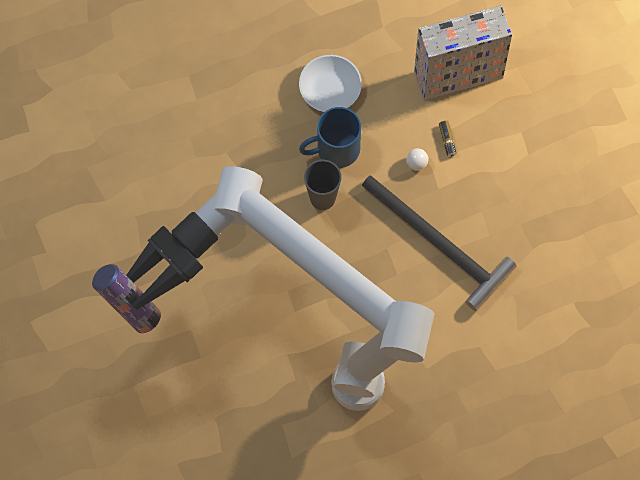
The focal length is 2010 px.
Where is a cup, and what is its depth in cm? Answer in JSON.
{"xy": [322, 183], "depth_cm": 361.2}
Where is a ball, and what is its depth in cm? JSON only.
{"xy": [417, 159], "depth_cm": 360.5}
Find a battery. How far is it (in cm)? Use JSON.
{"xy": [447, 138], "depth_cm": 363.9}
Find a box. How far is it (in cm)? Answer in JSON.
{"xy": [462, 52], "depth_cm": 352.3}
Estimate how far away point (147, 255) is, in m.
3.36
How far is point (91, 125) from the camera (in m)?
3.67
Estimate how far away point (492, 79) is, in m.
3.68
